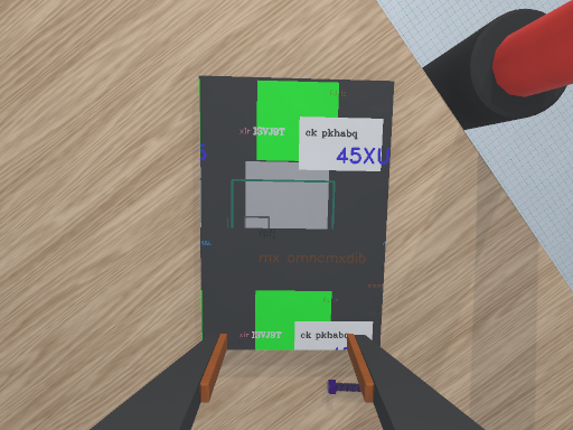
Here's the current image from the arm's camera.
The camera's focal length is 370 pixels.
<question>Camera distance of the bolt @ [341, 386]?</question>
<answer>Looks like 35.6 cm.</answer>
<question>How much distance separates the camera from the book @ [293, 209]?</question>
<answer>It's 32.2 cm away.</answer>
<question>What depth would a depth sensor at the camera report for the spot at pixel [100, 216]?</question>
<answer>About 33.6 cm from the camera.</answer>
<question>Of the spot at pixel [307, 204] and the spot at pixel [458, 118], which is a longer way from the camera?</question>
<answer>The spot at pixel [458, 118], it's more distant.</answer>
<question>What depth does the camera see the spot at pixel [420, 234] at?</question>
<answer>That's 34.9 cm.</answer>
